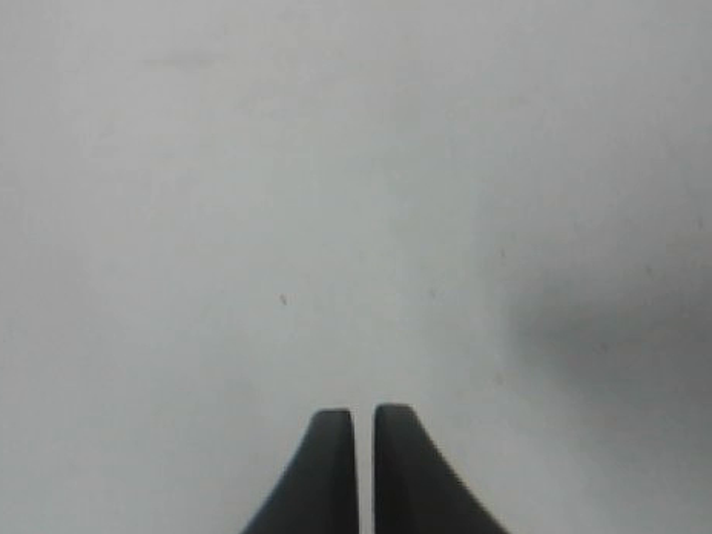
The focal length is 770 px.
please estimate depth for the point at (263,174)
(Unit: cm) It's about 20.1 centimeters away.
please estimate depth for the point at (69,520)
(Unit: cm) It's about 22.8 centimeters away.
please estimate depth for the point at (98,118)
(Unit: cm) It's about 22.2 centimeters away.
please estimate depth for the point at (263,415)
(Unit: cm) It's about 20.0 centimeters away.
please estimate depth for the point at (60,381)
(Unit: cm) It's about 22.9 centimeters away.
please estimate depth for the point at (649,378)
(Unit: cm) It's about 16.4 centimeters away.
